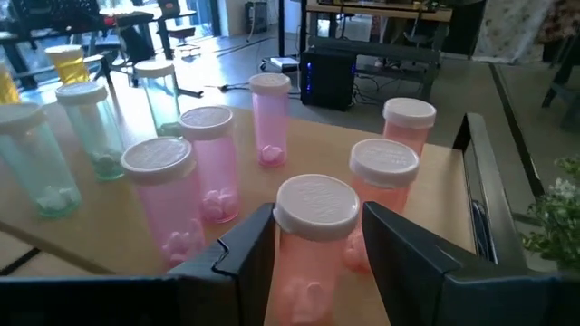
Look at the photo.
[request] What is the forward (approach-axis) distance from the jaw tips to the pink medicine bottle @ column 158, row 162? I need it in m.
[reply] Approx. 0.007 m
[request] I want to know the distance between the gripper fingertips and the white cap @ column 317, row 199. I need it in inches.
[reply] Approx. 0.6 in
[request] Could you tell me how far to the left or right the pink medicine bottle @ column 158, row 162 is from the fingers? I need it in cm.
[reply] Left: 6.2 cm
